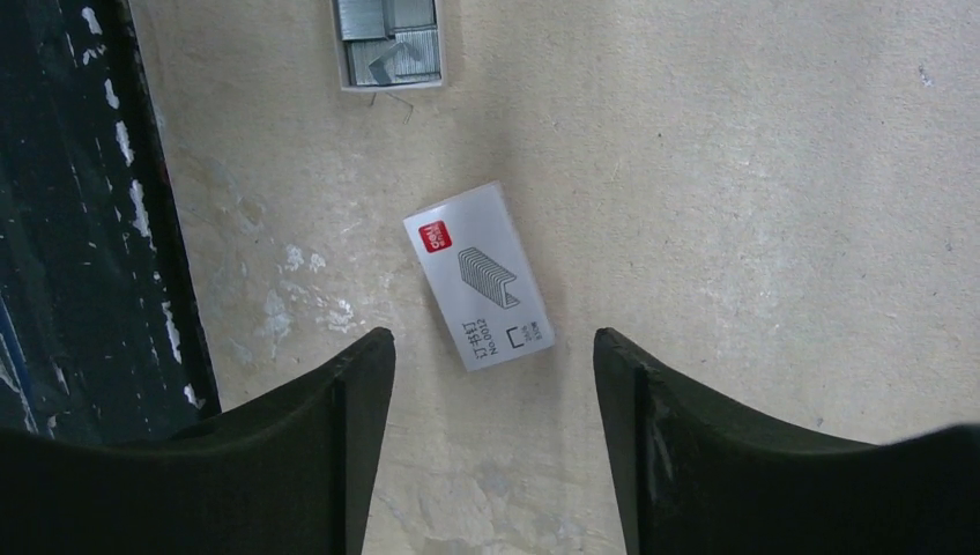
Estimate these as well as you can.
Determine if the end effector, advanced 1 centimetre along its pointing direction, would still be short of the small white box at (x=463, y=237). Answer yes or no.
yes
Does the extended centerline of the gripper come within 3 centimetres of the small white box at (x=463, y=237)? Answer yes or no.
yes
